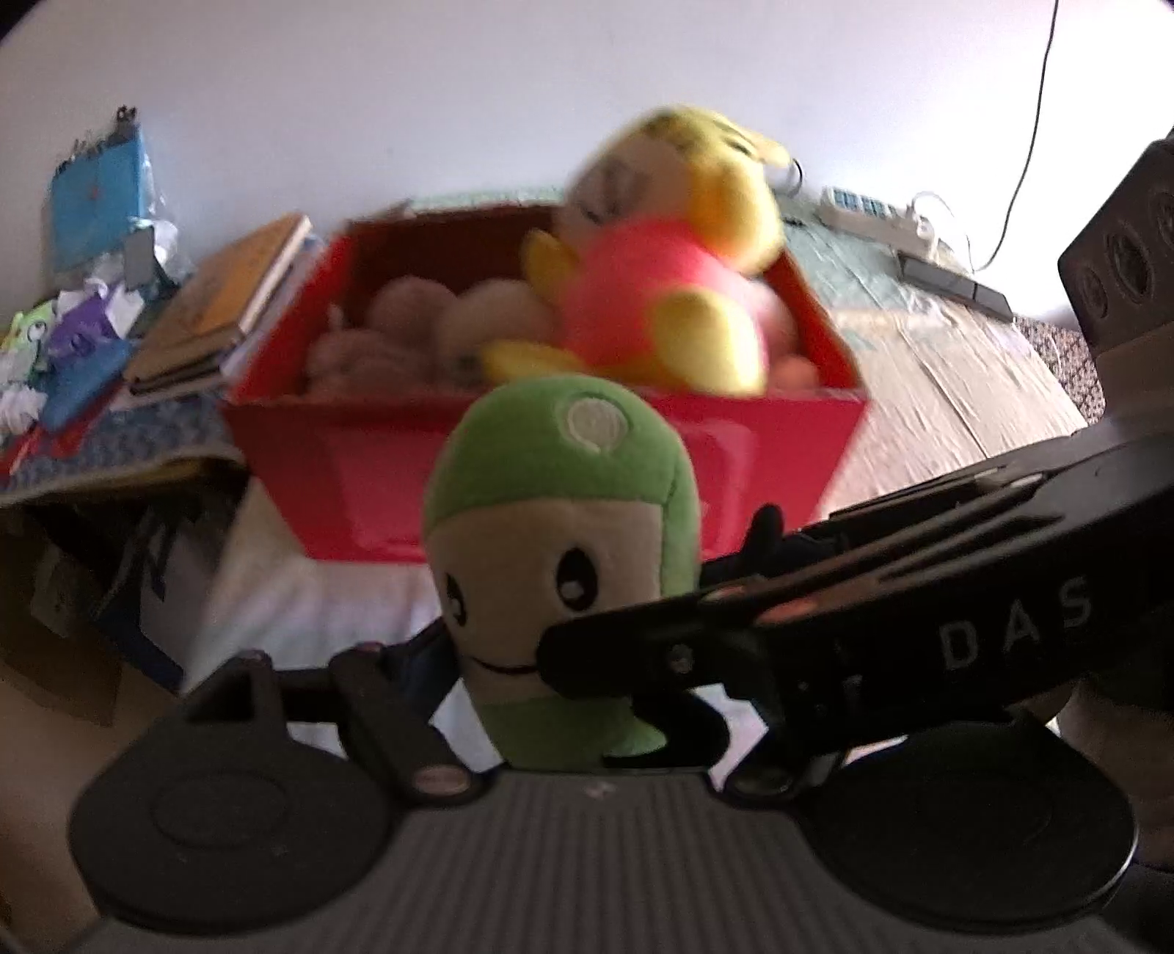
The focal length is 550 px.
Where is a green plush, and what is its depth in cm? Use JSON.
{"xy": [560, 501], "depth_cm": 11.9}
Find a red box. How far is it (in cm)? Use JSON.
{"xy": [344, 472], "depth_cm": 23.3}
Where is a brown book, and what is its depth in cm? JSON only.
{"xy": [221, 299], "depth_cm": 43.1}
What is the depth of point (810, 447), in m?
0.232
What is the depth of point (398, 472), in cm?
23.3
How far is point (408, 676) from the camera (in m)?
0.109
